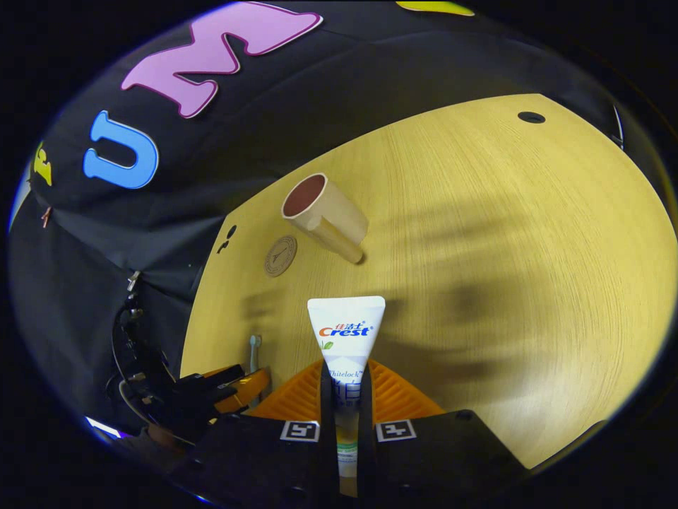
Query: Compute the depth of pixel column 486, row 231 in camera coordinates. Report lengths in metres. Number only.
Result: 0.197
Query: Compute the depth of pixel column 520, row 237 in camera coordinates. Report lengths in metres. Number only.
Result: 0.170
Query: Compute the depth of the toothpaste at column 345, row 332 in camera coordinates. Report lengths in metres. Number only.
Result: 0.123
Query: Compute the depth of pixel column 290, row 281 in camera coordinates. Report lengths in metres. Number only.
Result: 0.353
